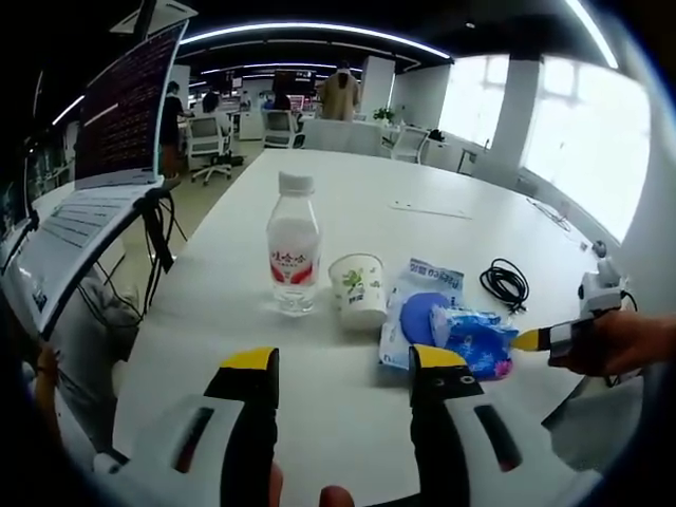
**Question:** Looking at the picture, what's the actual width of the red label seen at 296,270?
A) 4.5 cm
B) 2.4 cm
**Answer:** A

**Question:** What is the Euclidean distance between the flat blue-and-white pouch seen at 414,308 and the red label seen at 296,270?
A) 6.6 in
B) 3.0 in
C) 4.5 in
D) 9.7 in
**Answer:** A

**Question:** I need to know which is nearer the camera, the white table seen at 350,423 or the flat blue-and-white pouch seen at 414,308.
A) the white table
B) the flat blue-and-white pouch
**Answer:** A

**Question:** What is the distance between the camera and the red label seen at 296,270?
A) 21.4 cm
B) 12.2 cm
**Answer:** A

